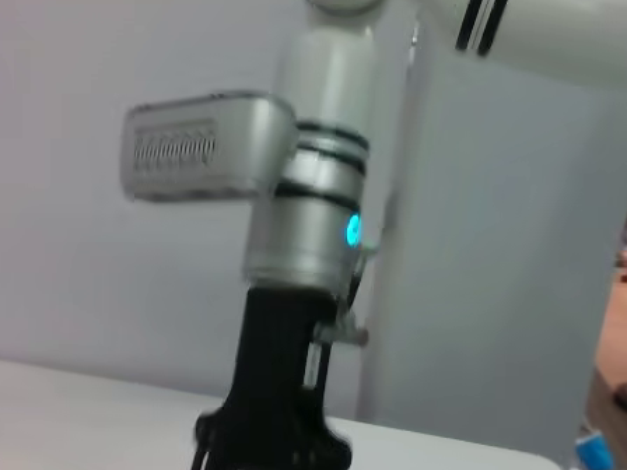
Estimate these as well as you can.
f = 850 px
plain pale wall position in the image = (77, 83)
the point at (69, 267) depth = 0.835 m.
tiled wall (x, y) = Tiled wall not found.
